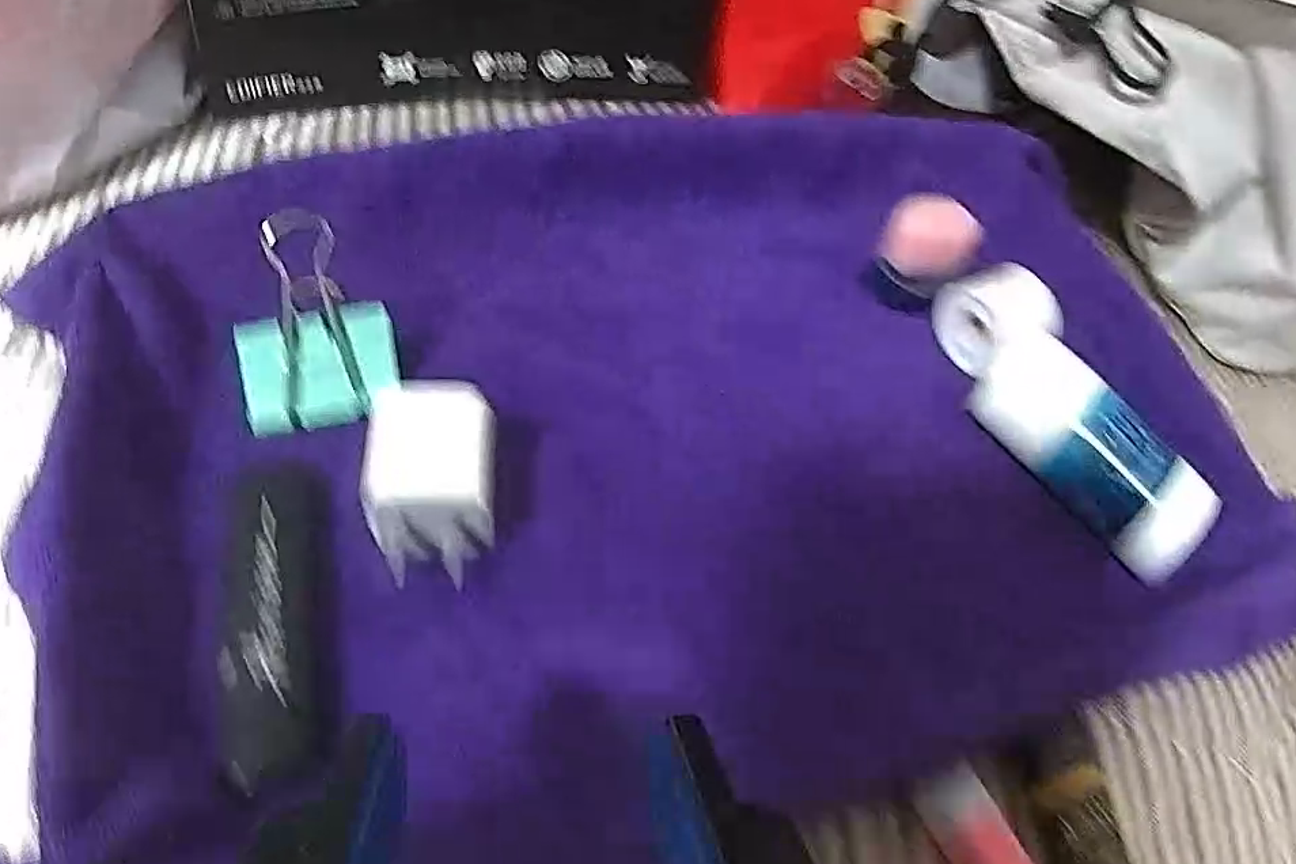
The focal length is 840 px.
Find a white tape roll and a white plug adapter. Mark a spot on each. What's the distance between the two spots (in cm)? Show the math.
White tape roll: at (997, 311), depth ≈ 21.8 cm
White plug adapter: at (429, 468), depth ≈ 18.4 cm
Difference across the image ≈ 17.2 cm
Depth difference = 21.8 - 18.4 = 3.4 cm
Total distance = sqrt(difference across the image^2 + depth difference^2) = sqrt(17.2^2 + 3.4^2) = 17.5 cm
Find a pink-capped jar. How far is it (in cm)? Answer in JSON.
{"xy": [925, 246], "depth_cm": 23.1}
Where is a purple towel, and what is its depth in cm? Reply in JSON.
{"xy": [678, 427], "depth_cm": 22.3}
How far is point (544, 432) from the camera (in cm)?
22.1
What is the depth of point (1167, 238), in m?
0.255
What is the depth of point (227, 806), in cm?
15.7
